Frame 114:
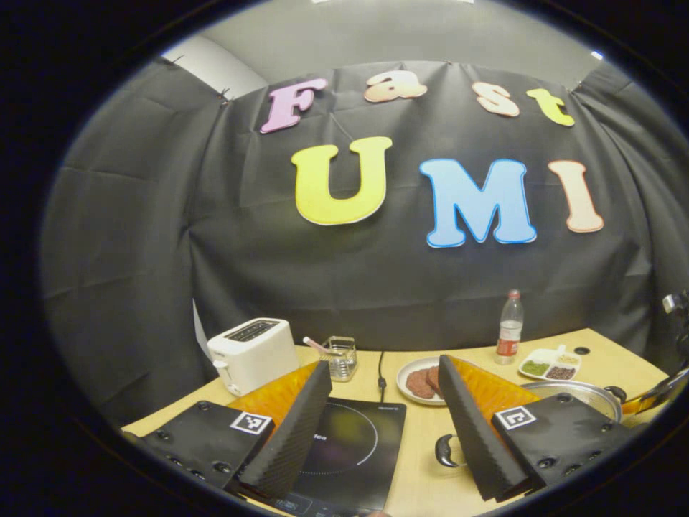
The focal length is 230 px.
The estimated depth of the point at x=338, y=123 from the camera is 71.7 centimetres.
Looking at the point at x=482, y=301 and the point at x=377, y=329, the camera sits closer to the point at x=482, y=301.
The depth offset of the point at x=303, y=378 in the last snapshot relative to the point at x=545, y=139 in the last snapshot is -35.2 centimetres.
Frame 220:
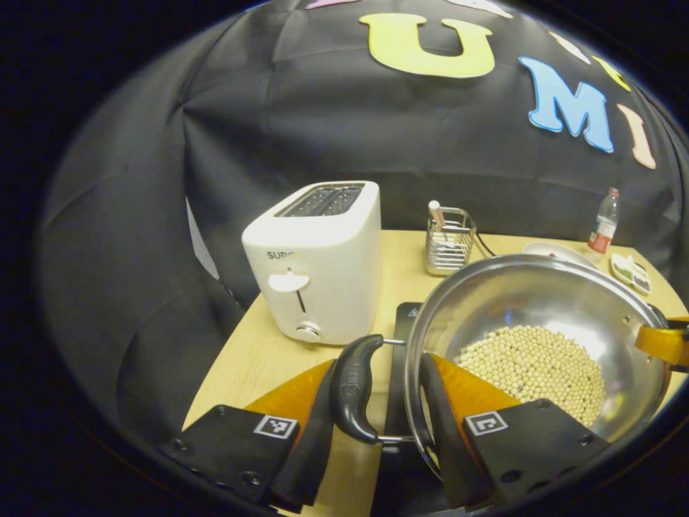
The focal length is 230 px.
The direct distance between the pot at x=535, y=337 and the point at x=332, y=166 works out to 50.9 centimetres.
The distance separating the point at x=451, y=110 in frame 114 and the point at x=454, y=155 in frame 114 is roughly 24.0 centimetres.
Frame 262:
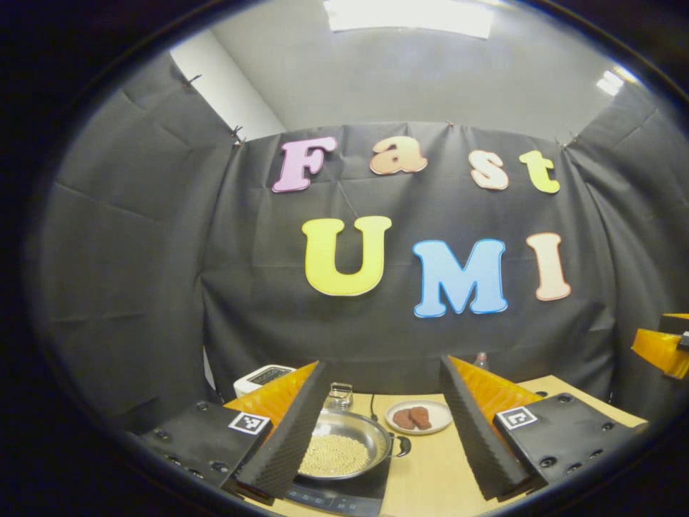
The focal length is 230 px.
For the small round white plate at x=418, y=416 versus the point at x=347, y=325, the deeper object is the point at x=347, y=325.
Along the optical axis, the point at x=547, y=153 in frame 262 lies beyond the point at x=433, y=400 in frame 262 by 14.9 centimetres.
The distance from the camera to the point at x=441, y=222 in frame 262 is 80.4 centimetres.
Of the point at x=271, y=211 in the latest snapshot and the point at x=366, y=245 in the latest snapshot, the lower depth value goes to the point at x=366, y=245 in the latest snapshot.
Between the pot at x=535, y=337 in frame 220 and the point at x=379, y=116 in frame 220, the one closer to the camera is the pot at x=535, y=337 in frame 220.
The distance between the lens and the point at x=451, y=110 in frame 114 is 59.5 centimetres.
